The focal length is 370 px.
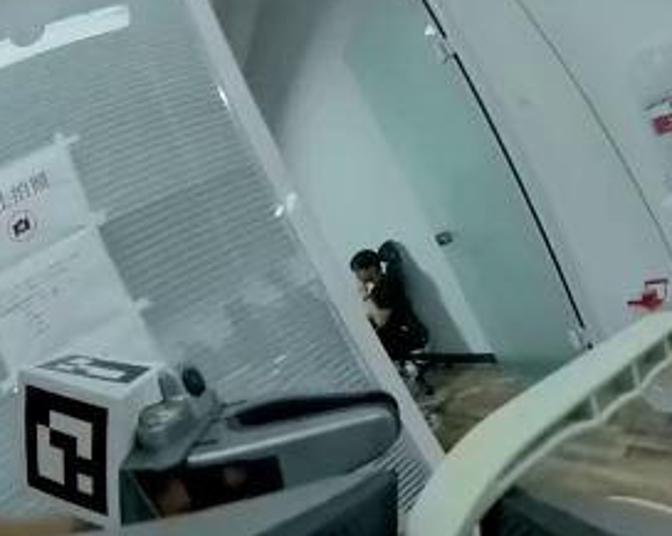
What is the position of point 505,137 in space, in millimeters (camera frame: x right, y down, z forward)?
(618, -518, 1288)

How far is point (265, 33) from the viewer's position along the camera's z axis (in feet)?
9.608

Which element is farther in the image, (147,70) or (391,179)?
(391,179)

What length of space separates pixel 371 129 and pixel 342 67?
0.437m

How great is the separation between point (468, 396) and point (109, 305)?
207.4 centimetres

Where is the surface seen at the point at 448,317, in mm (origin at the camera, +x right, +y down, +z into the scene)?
(794, 355, 2573)

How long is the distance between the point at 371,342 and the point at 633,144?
3.896 ft

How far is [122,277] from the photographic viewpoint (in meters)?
0.819

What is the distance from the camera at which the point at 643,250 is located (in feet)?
3.780

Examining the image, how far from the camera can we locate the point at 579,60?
1104 mm

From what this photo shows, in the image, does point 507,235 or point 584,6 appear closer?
point 584,6

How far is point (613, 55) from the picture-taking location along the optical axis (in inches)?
38.72

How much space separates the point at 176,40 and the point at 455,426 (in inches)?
85.61

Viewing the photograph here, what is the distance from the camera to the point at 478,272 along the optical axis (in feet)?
6.020

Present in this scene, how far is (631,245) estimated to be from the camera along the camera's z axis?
1.192 metres

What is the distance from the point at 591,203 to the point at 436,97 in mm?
821

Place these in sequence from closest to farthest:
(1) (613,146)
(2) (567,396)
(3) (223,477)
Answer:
(2) (567,396) → (3) (223,477) → (1) (613,146)

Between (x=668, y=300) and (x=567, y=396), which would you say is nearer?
(x=567, y=396)

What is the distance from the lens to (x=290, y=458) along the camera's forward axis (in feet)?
0.516

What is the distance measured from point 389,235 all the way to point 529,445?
2.641 m

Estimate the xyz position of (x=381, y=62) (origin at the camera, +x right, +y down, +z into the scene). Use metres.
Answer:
(0.186, -1.054, 1.815)

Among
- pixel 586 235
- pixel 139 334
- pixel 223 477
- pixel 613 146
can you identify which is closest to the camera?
pixel 223 477

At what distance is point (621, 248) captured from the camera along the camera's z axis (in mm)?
1236
